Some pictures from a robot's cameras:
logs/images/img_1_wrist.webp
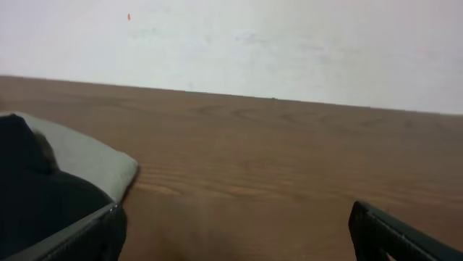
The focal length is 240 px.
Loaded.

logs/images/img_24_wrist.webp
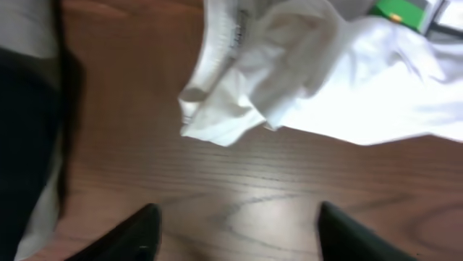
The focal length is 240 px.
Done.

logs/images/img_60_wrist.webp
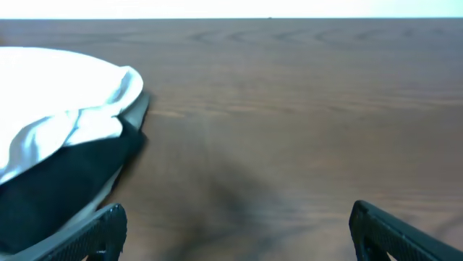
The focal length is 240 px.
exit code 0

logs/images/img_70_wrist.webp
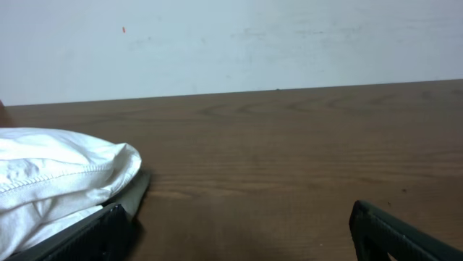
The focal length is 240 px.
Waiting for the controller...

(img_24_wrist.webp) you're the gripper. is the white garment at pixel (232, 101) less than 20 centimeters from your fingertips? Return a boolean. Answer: True
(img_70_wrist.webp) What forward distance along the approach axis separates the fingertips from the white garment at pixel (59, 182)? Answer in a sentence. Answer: Ignoring sideways offset, the white garment at pixel (59, 182) is ahead of the fingertips along the tool axis by 8.5 centimeters.
